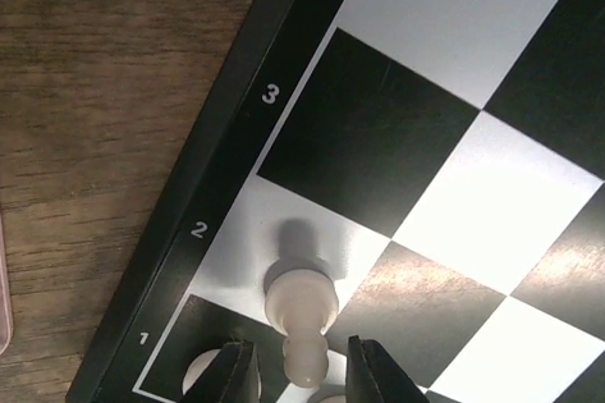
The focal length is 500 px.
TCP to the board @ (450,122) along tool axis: 20 millimetres.
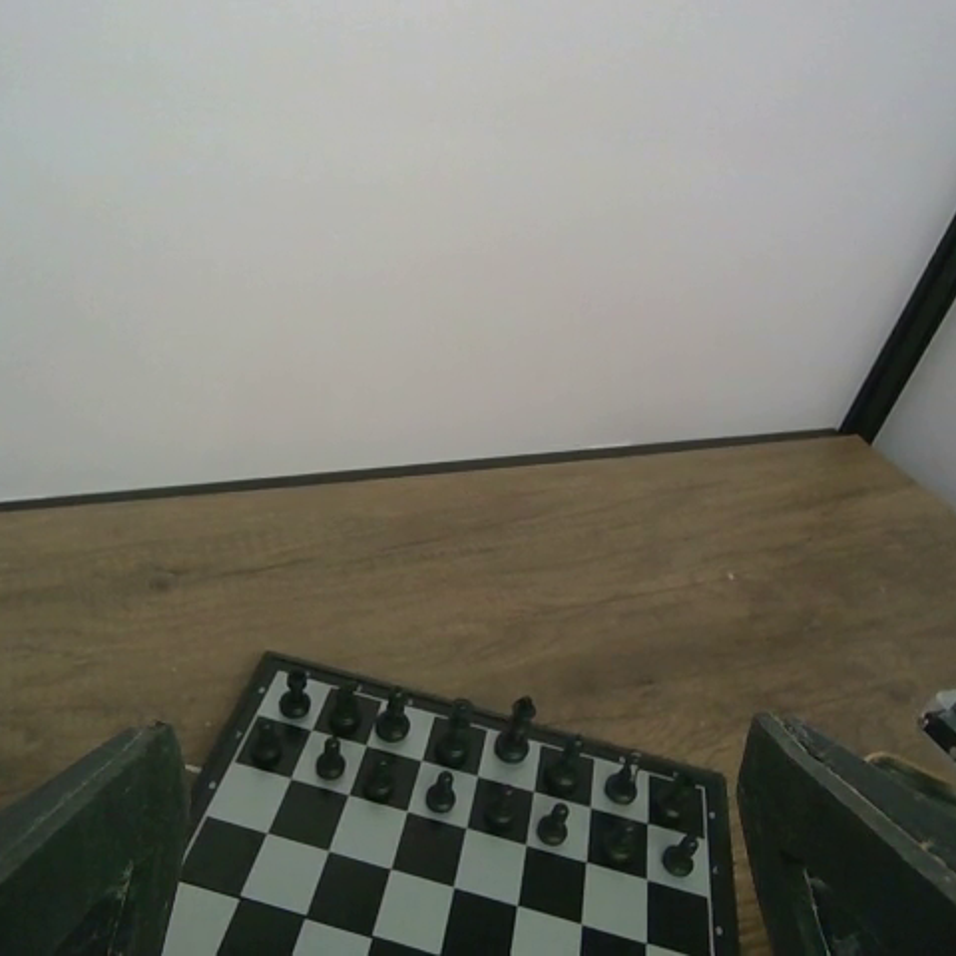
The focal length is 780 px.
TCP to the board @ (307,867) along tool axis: 187 millimetres.
